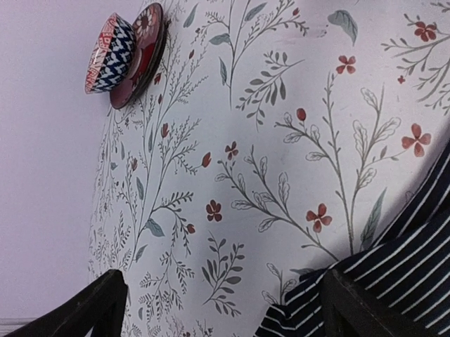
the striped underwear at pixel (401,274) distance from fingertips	7.7 cm
